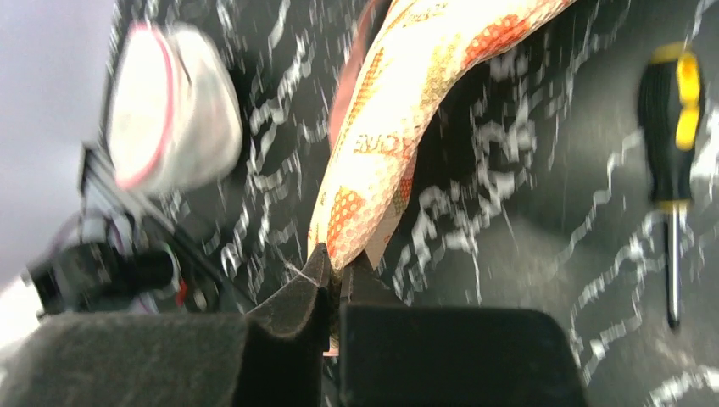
### Is pixel [89, 331] nearer the camera than pixel [588, 80] is?
Yes

### In three-dimensional space, how far apart are pixel [588, 80] and pixel [55, 97] in cm?
69.7

### Depth reading at pixel [285, 93] in cm?
37.0

### Let me know the depth of pixel [500, 34]. Measure in cm.
11.9

### Estimate the distance from the camera to pixel [376, 75]. Measure in cm.
11.8

### Is pixel [285, 303] more than 6.2 centimeters from where the picture was taken?
Yes

